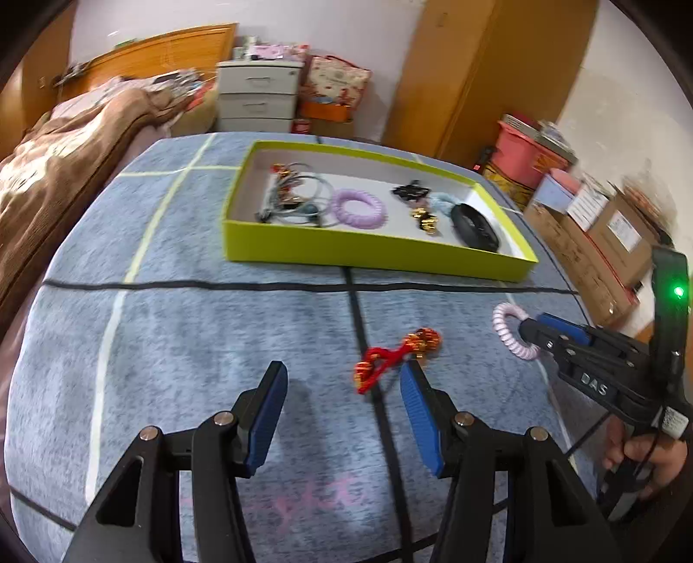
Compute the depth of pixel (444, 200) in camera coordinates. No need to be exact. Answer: About 0.29 m.
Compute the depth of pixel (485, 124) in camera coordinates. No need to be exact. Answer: About 0.80 m.
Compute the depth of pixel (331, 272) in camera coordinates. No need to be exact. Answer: About 0.18 m.
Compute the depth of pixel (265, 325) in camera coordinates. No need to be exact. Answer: About 0.14 m.
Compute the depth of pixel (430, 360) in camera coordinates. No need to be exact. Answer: About 0.15 m.
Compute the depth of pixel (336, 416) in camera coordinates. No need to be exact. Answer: About 0.12 m.
